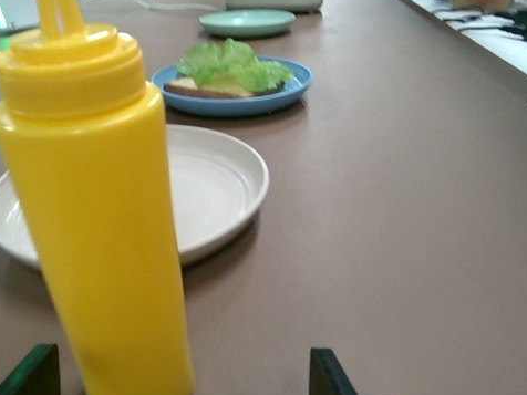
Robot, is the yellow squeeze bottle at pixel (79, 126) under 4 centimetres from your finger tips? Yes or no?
no
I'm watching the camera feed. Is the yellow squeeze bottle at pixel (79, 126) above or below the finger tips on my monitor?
above
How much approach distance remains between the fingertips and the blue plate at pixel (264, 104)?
approximately 31.0 centimetres
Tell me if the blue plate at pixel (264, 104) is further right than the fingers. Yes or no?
yes
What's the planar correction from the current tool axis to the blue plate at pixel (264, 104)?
6.5 centimetres right and 12.6 centimetres up
